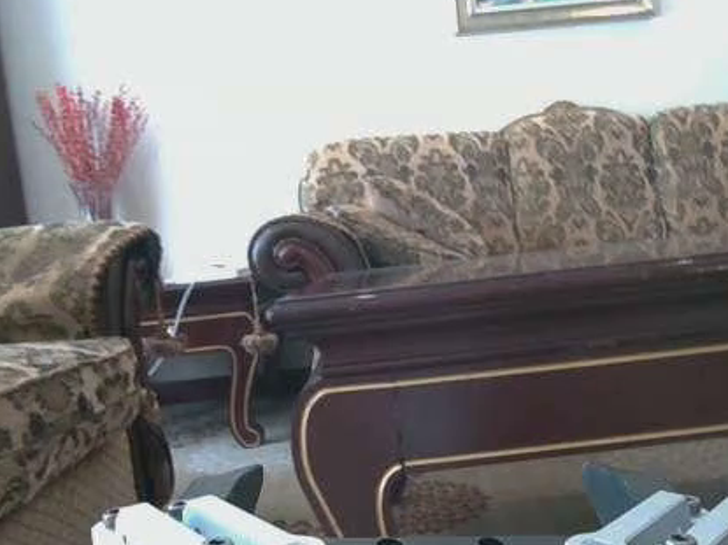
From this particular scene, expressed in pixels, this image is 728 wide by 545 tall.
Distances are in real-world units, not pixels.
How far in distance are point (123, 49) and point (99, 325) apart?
183.7 centimetres

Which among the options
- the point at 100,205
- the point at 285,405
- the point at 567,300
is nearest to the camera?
the point at 567,300

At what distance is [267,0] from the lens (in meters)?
2.762

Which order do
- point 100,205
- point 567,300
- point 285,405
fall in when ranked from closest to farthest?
point 567,300 → point 285,405 → point 100,205

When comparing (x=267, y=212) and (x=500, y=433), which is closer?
(x=500, y=433)

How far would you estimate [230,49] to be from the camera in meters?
2.770

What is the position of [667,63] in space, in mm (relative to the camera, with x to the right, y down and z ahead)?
(1205, -825, 2746)

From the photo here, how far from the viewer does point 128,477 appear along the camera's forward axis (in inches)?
50.93

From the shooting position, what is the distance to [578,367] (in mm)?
735

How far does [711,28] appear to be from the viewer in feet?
8.977

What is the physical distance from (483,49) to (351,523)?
7.758 ft

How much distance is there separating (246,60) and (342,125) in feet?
1.474

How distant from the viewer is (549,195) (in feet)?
8.041

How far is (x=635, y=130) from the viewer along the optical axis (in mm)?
2506

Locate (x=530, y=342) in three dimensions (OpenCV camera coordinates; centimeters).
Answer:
(17.9, 7.6, 73.2)

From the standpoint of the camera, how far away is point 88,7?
9.088ft

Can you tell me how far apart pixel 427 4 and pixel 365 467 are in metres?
2.380

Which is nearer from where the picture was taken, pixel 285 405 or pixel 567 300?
pixel 567 300

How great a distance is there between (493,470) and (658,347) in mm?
927

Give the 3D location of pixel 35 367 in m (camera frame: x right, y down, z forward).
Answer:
(-0.441, 0.129, 0.937)

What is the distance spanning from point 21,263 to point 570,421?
1.071 meters

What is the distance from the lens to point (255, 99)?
2.776 meters
